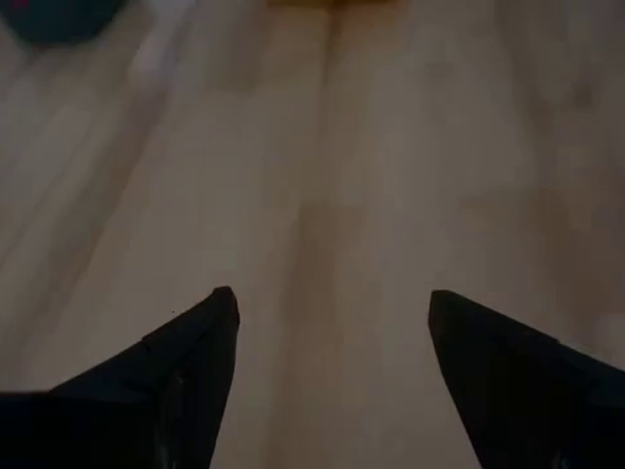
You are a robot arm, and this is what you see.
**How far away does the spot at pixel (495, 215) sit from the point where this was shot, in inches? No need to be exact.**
9

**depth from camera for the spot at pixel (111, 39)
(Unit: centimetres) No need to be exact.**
38

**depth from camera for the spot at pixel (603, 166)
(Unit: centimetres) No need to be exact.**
25

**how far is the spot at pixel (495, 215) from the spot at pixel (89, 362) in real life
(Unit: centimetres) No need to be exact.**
22

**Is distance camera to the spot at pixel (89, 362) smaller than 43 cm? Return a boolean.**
true

